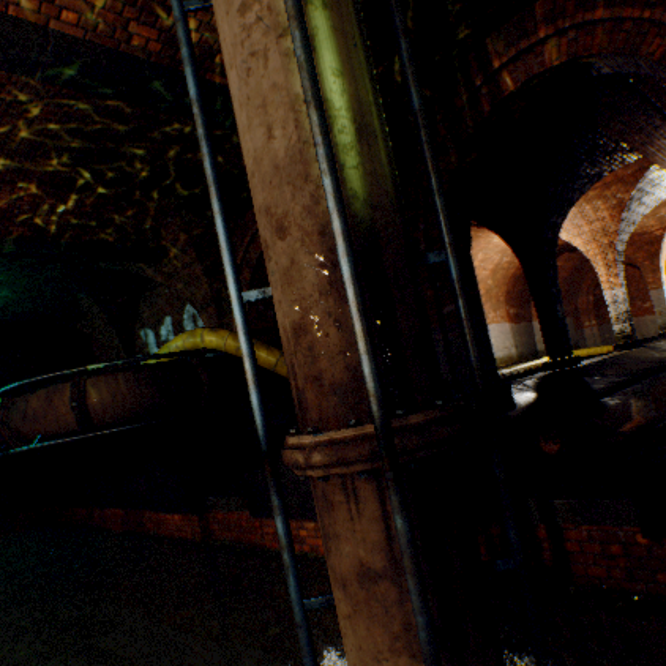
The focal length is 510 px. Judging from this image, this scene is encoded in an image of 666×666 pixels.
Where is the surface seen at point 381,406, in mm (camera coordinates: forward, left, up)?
(2658, -253, -398)

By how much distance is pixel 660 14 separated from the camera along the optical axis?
5287mm

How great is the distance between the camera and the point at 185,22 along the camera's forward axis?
377cm

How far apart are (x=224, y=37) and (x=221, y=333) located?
6.01 meters

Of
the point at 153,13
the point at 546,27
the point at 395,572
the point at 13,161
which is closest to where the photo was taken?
the point at 395,572

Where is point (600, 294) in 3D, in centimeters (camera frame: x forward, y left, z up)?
(2496, -1305, 179)

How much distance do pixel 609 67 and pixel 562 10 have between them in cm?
87

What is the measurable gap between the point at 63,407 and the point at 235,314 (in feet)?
19.7

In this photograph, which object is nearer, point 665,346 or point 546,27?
point 546,27

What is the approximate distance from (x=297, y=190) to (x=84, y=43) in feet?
10.7

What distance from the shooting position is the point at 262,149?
3.29 metres

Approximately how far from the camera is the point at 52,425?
8.20 meters

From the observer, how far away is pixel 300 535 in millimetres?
6410

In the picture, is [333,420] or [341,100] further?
[341,100]

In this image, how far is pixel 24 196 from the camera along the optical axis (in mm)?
7893

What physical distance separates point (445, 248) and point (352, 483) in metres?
1.72

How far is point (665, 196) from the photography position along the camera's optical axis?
1529 cm

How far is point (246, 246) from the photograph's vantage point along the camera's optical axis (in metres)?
10.4

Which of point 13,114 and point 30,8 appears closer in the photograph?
point 30,8

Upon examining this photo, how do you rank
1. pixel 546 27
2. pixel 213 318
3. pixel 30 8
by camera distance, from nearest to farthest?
pixel 30 8
pixel 546 27
pixel 213 318

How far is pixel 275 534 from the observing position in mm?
6794

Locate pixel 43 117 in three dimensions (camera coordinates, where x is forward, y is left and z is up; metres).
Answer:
(6.23, 3.46, 2.54)

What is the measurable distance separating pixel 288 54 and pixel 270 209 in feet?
3.03
